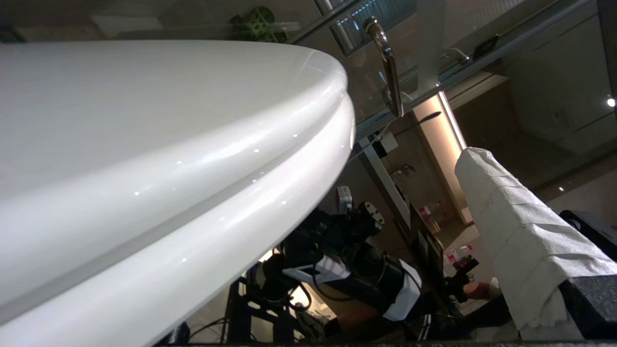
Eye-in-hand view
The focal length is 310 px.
Input: Tell me which of pixel <273, 328> and pixel <449, 220> sits nearer to the lens.
Output: Pixel <273, 328>
Input: Need depth of pixel <245, 296> from the camera.
Output: Approx. 62.7 cm
Input: Give me the range from the camera to pixel <289, 244>.
Output: Approx. 61.1 cm
Input: Tell me: pixel <368, 183> or pixel <419, 196>, which is nearer the camera?
Output: Pixel <368, 183>
Input: If I drew a straight line from pixel <273, 328> to pixel <449, 220>, how long would it be?
Output: Approx. 220.8 cm
